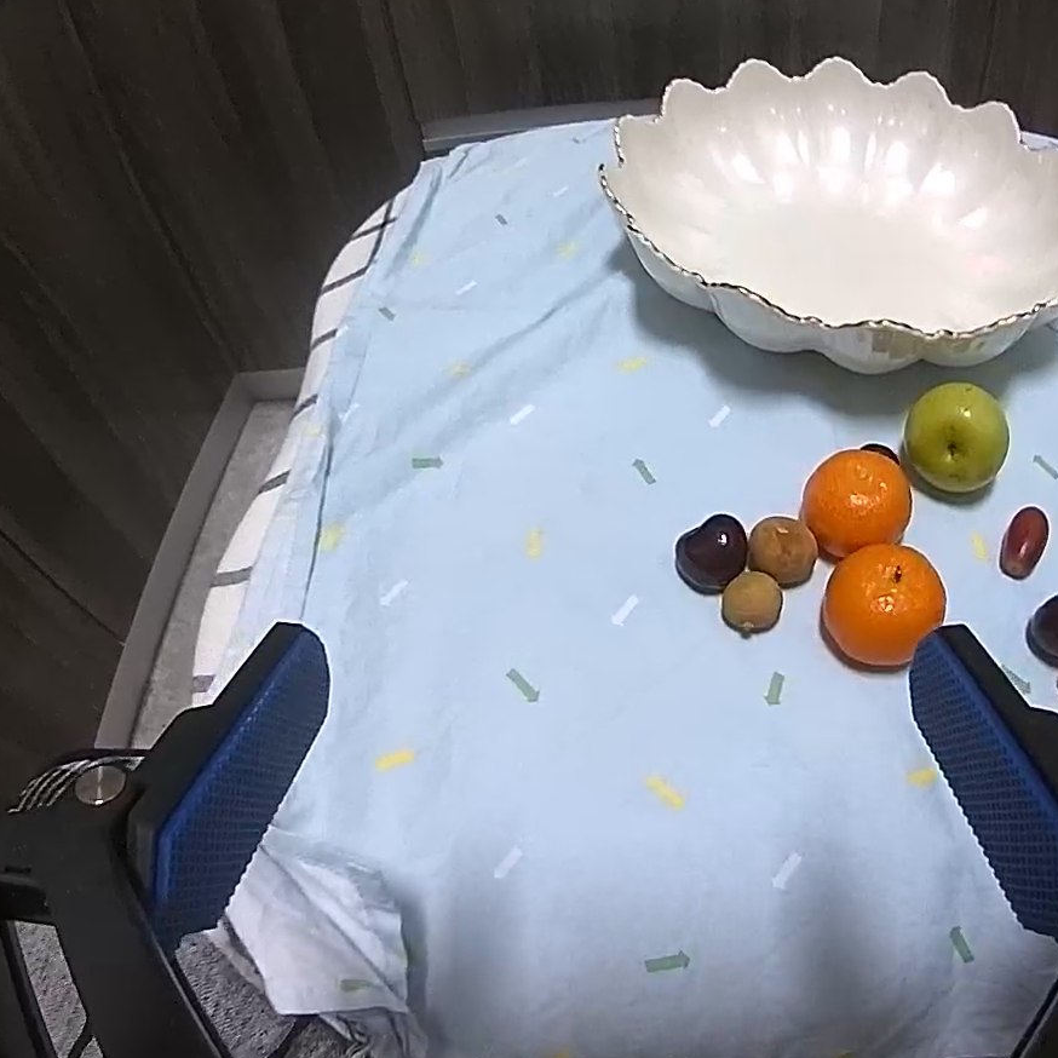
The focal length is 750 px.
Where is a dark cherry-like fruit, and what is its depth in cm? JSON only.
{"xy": [711, 553], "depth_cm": 28.6}
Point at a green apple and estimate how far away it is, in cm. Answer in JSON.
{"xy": [953, 433], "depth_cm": 29.4}
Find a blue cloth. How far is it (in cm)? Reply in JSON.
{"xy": [650, 860], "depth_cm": 22.3}
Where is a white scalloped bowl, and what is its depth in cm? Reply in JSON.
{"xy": [845, 214], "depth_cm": 45.8}
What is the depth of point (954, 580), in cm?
28.5
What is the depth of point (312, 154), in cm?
74.2
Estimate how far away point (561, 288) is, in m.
0.427
